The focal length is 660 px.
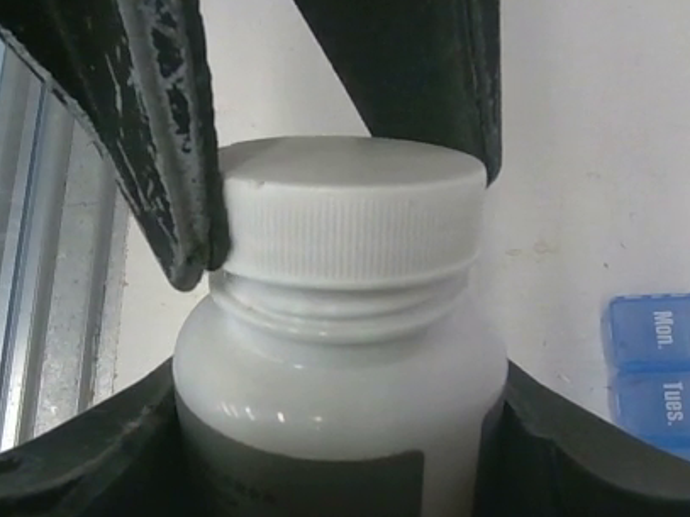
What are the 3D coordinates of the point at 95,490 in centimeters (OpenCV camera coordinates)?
(-2.8, 2.6, 7.2)

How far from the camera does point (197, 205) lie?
0.08 metres

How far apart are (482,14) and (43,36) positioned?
60 millimetres

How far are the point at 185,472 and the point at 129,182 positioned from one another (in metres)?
0.05

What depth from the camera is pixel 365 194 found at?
0.244 ft

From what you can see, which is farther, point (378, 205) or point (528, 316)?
point (528, 316)

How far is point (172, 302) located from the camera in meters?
0.32

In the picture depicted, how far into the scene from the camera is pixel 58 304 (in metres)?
0.33

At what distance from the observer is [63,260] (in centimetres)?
33.7

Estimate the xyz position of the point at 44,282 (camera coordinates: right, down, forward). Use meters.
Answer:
(-0.153, 0.012, 0.335)

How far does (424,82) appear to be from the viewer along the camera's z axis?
9.6cm

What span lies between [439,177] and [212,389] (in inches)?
1.62

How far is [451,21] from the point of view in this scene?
0.292ft

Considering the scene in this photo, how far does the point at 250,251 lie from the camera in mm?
79

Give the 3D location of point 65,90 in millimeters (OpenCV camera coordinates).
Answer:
(-38, -23, 90)

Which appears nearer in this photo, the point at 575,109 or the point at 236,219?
the point at 236,219

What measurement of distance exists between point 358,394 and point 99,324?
271mm

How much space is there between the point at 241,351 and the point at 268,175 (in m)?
0.02

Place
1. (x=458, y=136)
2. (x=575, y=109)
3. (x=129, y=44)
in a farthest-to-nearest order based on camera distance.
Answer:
1. (x=575, y=109)
2. (x=458, y=136)
3. (x=129, y=44)

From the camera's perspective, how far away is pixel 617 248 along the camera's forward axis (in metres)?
0.29

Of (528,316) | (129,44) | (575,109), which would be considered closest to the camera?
(129,44)

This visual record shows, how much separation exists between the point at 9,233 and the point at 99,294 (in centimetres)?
6.6

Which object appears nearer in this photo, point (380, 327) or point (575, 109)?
point (380, 327)
